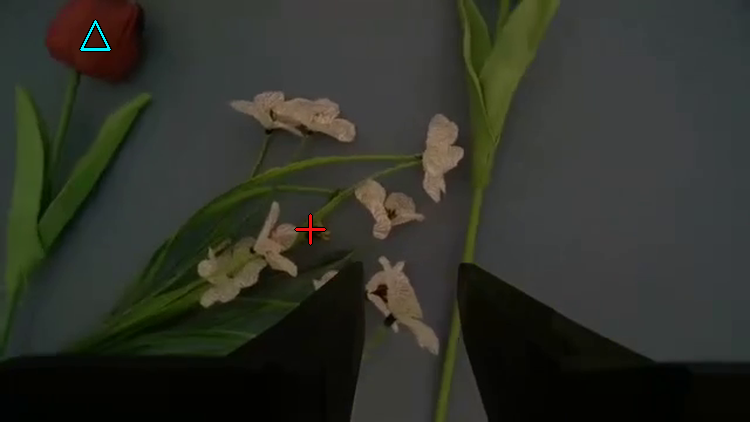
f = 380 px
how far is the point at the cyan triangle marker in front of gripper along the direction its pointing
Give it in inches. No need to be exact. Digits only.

4

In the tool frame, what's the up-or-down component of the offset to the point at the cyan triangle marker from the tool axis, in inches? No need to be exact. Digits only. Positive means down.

-3

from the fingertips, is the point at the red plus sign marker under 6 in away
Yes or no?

Yes

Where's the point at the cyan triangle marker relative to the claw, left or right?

left

